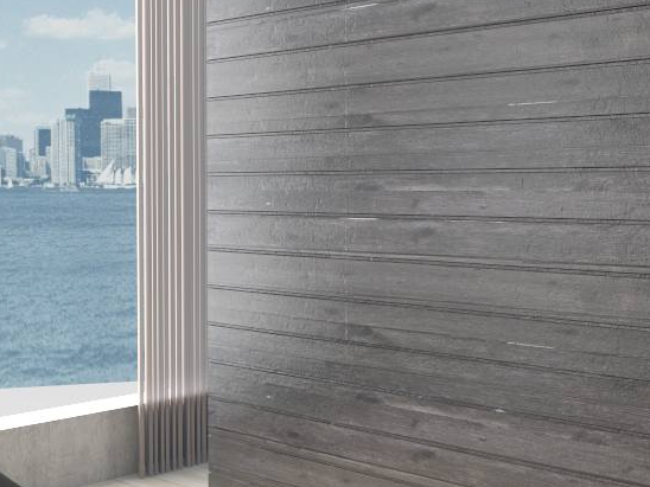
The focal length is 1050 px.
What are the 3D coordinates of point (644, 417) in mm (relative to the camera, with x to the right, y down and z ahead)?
(753, 411, 2470)

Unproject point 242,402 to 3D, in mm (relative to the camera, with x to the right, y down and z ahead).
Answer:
(-270, 521, 3476)

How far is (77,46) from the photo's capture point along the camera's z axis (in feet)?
104

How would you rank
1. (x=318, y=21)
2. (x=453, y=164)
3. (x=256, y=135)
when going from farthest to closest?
(x=256, y=135)
(x=318, y=21)
(x=453, y=164)

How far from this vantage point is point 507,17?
269 cm

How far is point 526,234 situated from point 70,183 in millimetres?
30319

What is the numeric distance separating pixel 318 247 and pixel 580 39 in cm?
105

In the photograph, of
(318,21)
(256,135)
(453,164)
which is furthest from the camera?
(256,135)

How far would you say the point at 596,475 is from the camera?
257 cm

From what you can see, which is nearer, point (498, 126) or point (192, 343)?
point (498, 126)

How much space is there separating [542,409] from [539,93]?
802 mm

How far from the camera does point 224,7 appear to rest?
3462mm

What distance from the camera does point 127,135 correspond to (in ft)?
106

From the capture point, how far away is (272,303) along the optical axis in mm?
3357

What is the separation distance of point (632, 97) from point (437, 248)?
70 centimetres

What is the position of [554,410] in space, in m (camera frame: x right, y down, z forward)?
(0.58, 0.42, 2.64)

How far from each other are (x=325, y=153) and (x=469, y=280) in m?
0.64

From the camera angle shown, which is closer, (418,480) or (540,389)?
(540,389)

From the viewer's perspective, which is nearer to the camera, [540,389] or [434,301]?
[540,389]

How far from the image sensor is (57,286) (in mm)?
31886

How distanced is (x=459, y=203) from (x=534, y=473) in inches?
28.7

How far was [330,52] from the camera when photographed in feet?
10.3

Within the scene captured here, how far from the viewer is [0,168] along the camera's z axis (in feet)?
103
